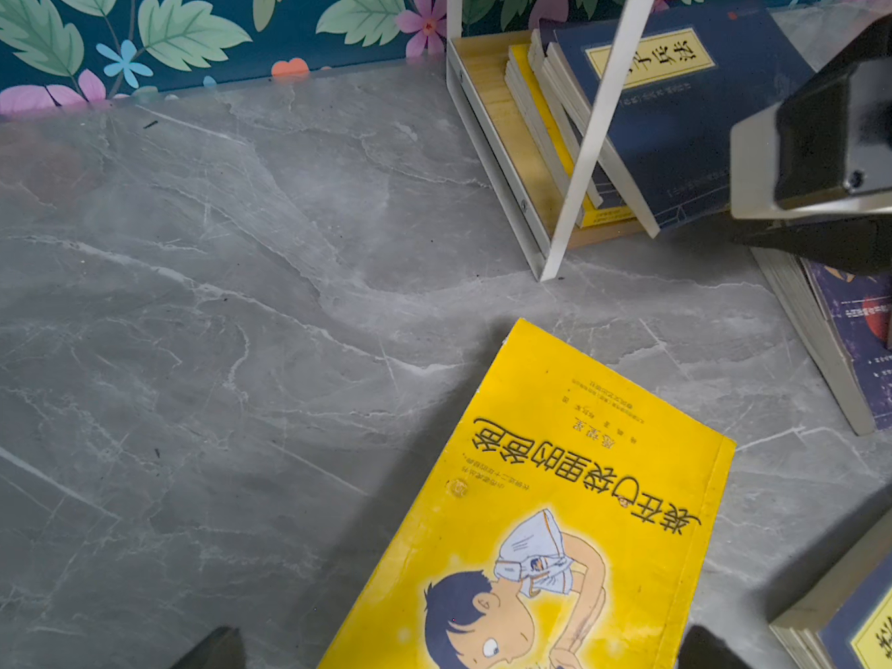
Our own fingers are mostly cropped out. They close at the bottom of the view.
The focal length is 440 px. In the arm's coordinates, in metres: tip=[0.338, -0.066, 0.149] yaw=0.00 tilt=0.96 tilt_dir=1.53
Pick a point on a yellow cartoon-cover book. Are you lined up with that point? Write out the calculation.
Yellow cartoon-cover book: pixel (495, 668)
Spot straight below the gripper: (445, 655)
Error right in the image ≈ 0.023 m
Error up in the image ≈ -0.005 m
Image right, in the arm's axes = (cos(yaw), sin(yaw)) = (cos(0.00), sin(0.00)) = (1.000, 0.000)
Image up, in the arm's axes = (-sin(yaw), cos(yaw)) = (0.000, 1.000)
Move = error right × image right + error up × image up = 0.023 × (1.000, 0.000) + (-0.005) × (0.000, 1.000) = (0.023, -0.005) m
Target = tip + move = (0.338, -0.066) + (0.023, -0.005) = (0.361, -0.071) m
Length of the move = √(0.023² + (-0.005)²) = 0.024 m
Lined up (within 0.02 m)? 0.024 ≥ 0.02, so no
